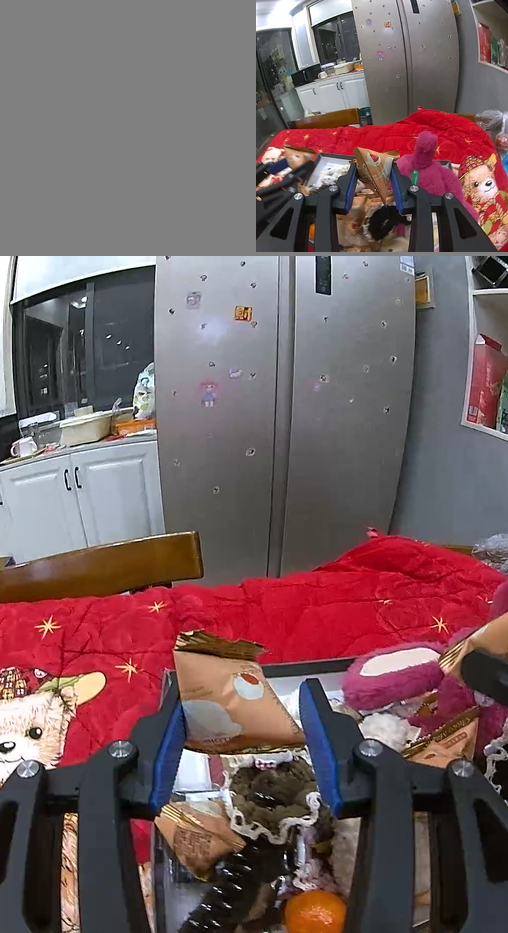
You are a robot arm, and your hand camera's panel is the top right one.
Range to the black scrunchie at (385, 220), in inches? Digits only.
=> 3.9
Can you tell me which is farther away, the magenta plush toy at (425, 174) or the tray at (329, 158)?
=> tray
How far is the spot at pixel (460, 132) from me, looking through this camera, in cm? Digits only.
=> 32.1
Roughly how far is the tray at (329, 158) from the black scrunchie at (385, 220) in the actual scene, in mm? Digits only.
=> 224
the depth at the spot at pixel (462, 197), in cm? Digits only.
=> 10.9
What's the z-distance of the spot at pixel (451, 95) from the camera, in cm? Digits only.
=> 100.4
